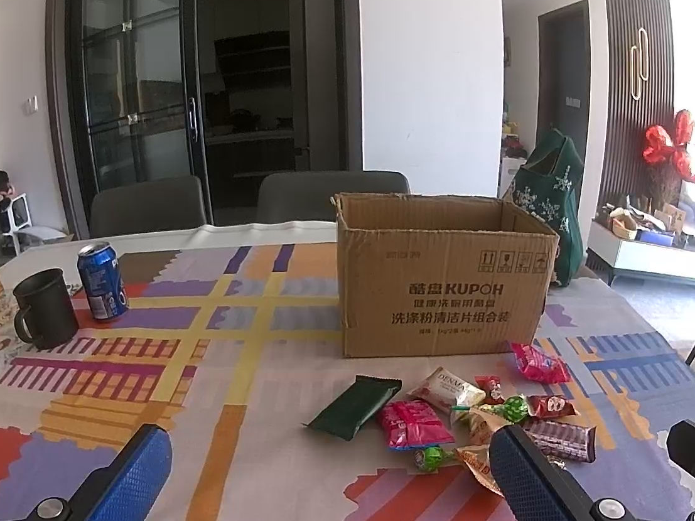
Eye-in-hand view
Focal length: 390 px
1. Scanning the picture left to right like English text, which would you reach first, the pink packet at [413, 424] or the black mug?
The black mug.
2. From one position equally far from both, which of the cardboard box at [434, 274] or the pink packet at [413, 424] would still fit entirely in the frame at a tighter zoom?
The pink packet.
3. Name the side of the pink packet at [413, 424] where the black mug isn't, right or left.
Right.
